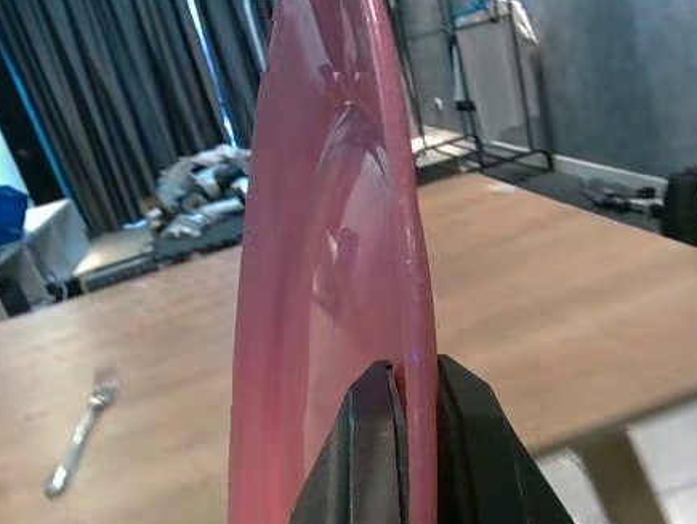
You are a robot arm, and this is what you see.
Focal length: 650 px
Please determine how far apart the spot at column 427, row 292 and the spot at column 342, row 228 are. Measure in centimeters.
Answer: It's about 8.0 cm.
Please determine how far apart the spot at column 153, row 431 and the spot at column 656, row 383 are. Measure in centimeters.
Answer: It's about 34.5 cm.
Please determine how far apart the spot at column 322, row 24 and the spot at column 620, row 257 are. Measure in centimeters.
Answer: It's about 47.1 cm.
